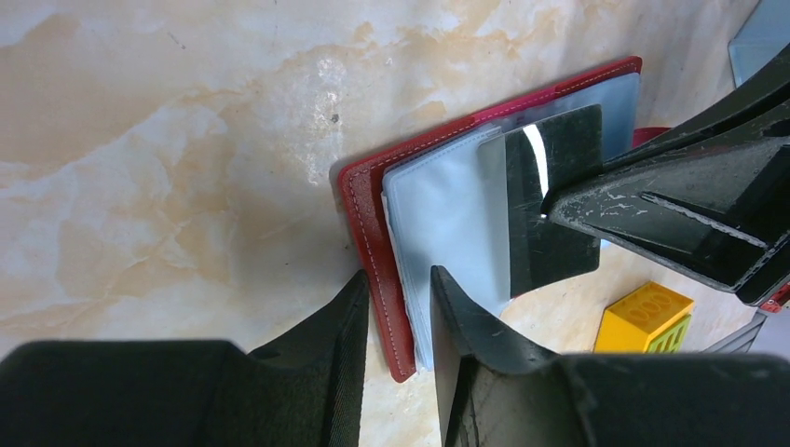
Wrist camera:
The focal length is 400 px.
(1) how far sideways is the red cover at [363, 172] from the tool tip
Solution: 0.5 inches left
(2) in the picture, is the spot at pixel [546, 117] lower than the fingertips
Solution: no
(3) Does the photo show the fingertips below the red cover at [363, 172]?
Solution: yes
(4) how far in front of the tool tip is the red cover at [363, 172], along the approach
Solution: 0.7 inches
